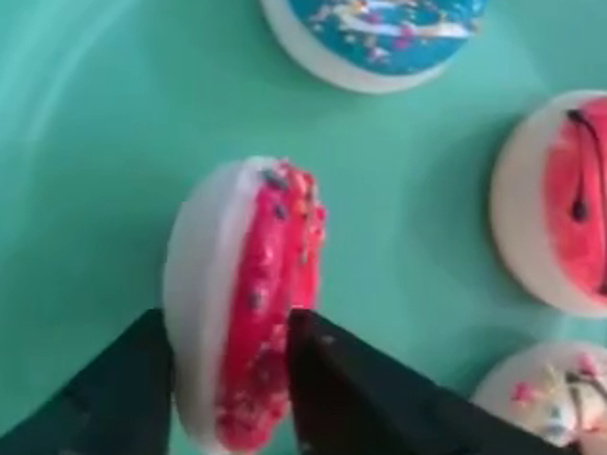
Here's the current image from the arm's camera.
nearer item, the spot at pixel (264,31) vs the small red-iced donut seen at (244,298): The small red-iced donut seen at (244,298)
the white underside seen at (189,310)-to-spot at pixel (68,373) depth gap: 0.9 in
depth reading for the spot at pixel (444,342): 6.0 in
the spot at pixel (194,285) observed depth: 3.7 in
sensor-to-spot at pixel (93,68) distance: 4.4 in
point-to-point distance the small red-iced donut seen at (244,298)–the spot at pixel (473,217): 3.0 in
